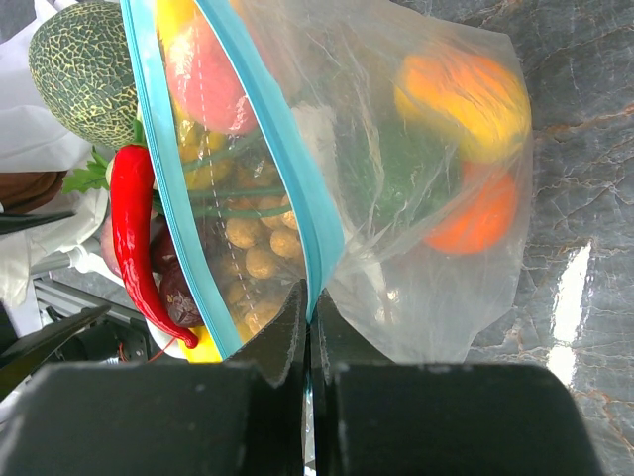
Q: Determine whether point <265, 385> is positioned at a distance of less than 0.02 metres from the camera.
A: no
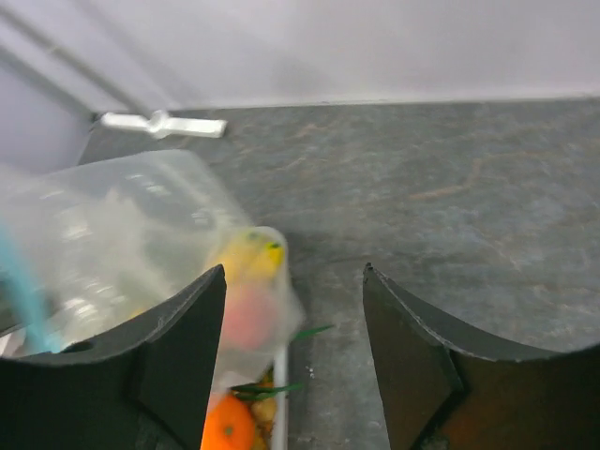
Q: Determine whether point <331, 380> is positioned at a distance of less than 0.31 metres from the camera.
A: no
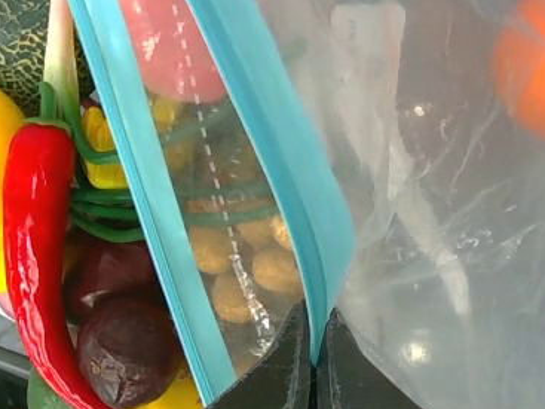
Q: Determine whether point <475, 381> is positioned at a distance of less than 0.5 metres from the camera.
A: yes
